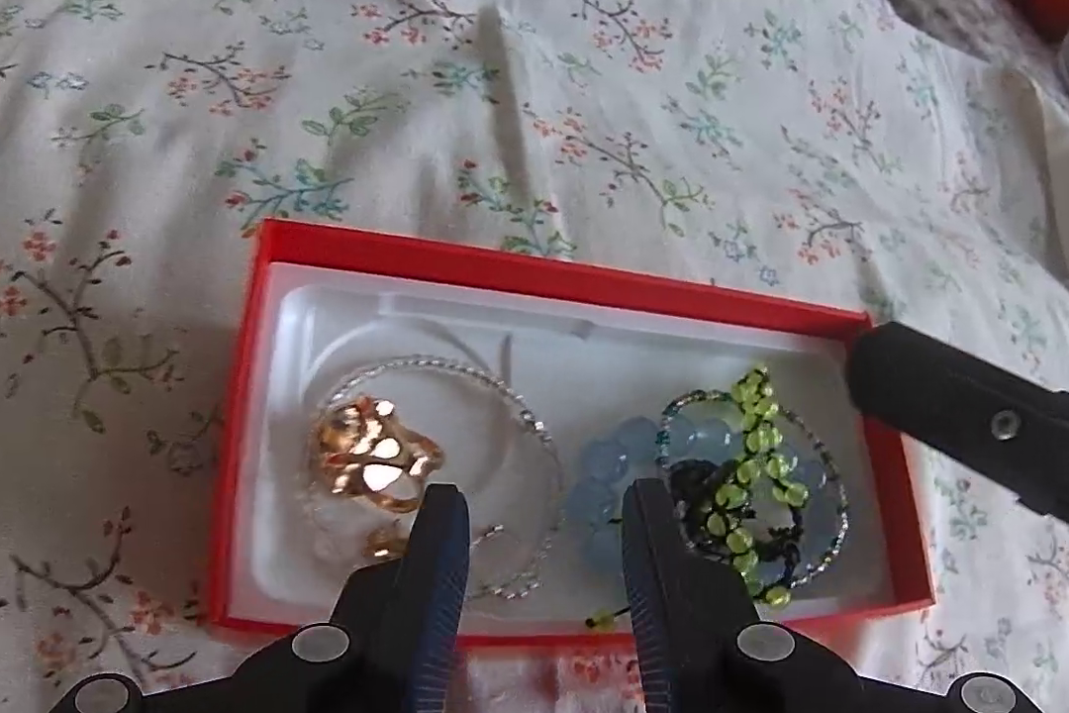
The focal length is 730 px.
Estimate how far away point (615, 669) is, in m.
0.188
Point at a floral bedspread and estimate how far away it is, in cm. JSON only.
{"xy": [75, 28], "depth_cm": 23.7}
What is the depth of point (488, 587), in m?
0.157
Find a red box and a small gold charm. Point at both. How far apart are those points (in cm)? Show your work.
Red box: at (284, 243), depth ≈ 16.6 cm
Small gold charm: at (366, 449), depth ≈ 16.0 cm
Offset across the image ≈ 5.3 cm
Depth offset = 16.6 - 16.0 = 0.6 cm
Straight-line distance = sqrt(offset across the image^2 + depth offset^2) = sqrt(5.3^2 + 0.6^2) = 5.3 cm
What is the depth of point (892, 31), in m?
0.453
